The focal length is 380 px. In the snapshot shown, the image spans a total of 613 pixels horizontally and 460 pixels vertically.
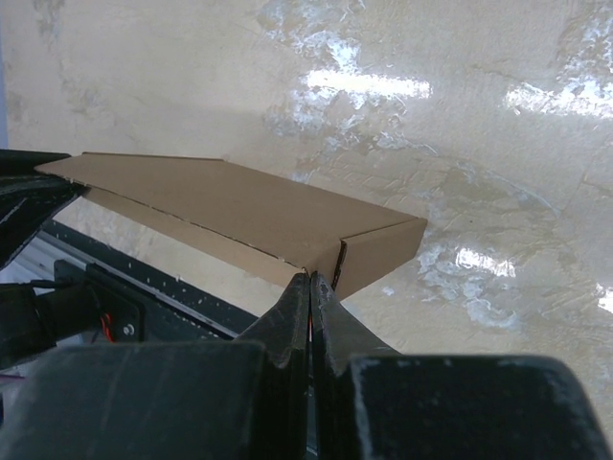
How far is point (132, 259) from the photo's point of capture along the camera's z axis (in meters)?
0.461

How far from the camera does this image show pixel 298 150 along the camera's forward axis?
31.3 cm

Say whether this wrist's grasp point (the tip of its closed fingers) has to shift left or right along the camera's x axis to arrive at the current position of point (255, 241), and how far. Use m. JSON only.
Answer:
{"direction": "left", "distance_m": 0.024}

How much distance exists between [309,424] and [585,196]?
213 mm

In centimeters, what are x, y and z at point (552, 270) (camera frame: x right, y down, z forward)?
(14.8, 2.2, 23.2)

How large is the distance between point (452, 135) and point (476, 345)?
0.146m

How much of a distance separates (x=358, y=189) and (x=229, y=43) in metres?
0.178

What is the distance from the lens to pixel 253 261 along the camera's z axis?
0.166 m

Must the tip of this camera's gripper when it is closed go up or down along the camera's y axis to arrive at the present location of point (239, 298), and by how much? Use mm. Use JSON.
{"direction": "down", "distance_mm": 45}

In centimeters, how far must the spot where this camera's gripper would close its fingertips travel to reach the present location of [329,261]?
1.9

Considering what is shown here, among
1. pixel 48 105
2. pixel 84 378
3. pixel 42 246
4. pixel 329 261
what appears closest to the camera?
pixel 84 378

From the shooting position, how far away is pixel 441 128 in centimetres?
25.2

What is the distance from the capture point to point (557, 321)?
23.5 cm

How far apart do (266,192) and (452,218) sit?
5.10 inches

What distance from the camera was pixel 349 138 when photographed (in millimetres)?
288

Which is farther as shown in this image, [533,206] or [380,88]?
[380,88]

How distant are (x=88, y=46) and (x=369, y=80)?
36.5 centimetres

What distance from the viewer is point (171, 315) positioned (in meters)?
0.432

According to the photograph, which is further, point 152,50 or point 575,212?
point 152,50

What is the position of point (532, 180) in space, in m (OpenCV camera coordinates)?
(0.134, -0.034, 0.230)

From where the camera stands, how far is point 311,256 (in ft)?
0.500

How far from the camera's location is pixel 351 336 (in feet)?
0.275

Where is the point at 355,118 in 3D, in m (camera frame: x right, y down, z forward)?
(0.031, -0.088, 0.282)

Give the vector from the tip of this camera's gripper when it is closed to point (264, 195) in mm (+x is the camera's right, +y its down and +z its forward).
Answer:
(-31, -45, 102)

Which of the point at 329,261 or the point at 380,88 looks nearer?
the point at 329,261

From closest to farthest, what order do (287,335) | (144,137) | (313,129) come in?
(287,335) < (313,129) < (144,137)

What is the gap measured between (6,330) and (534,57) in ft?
1.715
